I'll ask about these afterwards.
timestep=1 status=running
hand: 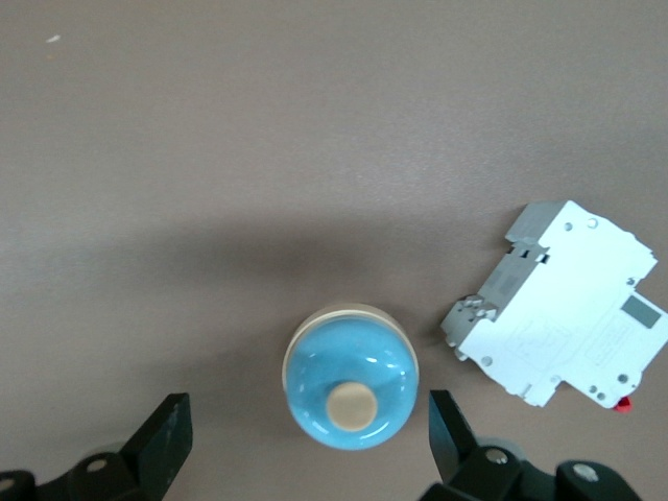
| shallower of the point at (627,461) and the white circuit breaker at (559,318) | white circuit breaker at (559,318) |
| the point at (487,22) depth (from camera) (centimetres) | 18 |
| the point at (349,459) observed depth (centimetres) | 20 |
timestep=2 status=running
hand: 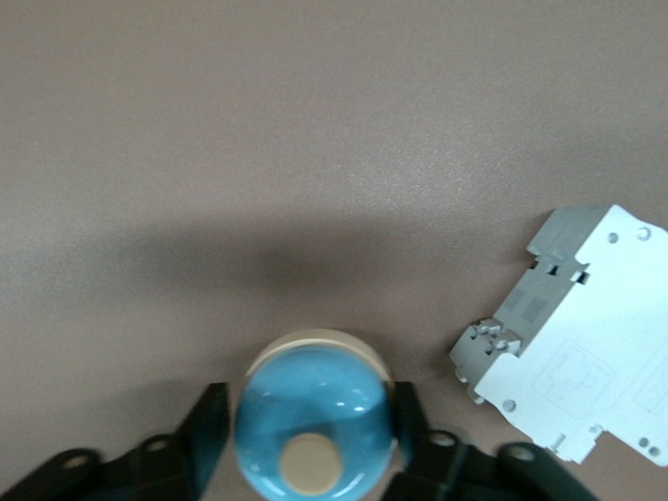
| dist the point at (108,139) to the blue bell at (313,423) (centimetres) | 13 |
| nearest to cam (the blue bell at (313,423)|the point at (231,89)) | blue bell at (313,423) |
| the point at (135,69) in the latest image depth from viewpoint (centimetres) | 16 |
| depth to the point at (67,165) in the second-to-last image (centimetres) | 19 |
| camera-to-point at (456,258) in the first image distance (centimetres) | 19 |
